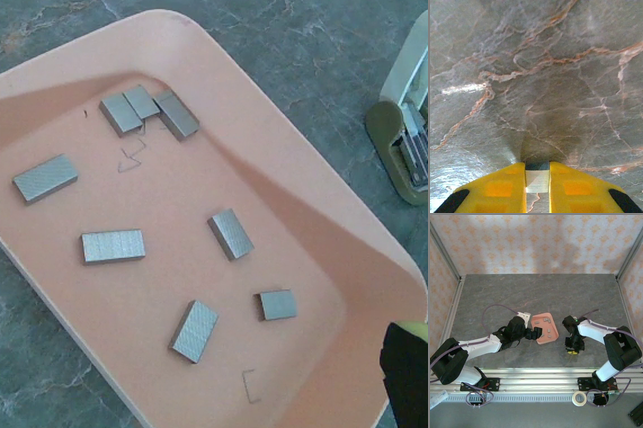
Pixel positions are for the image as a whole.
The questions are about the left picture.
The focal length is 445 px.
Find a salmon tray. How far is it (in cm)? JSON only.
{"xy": [6, 108], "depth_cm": 17.4}
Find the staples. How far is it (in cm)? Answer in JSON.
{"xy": [113, 245], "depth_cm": 18.8}
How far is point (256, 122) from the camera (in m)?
0.209
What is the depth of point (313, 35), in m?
0.308
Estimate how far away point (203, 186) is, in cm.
22.2
